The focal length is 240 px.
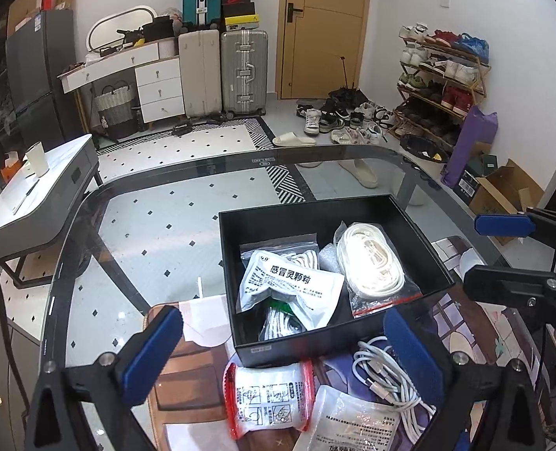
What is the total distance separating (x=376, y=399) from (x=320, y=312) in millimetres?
94

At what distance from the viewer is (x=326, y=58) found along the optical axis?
1923 mm

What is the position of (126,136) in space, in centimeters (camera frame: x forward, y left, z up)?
(158.6, 123.7, 74.0)

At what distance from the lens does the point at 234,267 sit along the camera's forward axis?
0.663ft

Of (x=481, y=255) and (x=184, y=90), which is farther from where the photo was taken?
(x=184, y=90)

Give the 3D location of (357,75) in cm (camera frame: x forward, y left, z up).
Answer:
(210.4, -83.0, 161.5)

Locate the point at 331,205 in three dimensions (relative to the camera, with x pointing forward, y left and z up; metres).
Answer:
(0.225, -0.051, 0.019)

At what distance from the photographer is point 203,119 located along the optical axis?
1670 millimetres

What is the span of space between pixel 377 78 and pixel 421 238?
2.398 m

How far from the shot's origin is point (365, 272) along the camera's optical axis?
197 millimetres

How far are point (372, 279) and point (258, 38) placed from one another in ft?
5.848

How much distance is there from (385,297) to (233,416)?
15.6cm

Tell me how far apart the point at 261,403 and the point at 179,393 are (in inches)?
2.84

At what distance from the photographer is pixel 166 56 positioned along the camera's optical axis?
4.127 feet

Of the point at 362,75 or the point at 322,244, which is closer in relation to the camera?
the point at 322,244

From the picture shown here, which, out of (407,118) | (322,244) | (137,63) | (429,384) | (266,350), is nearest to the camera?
(429,384)

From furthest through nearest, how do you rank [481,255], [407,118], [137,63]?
[407,118]
[137,63]
[481,255]

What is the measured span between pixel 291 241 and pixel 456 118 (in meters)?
1.700

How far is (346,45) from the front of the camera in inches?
72.38

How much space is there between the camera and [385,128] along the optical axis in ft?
5.689

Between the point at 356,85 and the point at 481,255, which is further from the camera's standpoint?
the point at 356,85

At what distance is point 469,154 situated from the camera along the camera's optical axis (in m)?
1.014

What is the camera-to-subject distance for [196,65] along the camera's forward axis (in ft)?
4.472
